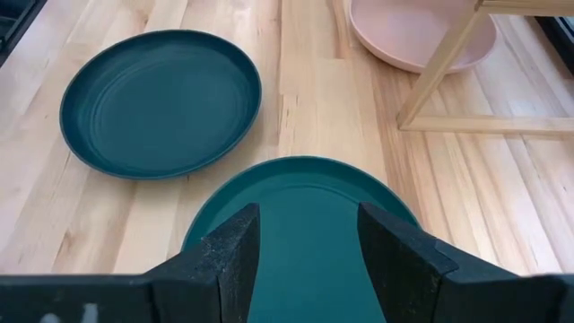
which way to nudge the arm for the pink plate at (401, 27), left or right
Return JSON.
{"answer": "right"}

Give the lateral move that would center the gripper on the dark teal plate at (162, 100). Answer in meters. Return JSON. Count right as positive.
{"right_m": -0.145}

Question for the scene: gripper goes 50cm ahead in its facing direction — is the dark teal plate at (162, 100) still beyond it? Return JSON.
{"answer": false}

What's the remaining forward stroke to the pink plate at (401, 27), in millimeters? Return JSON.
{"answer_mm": 362}

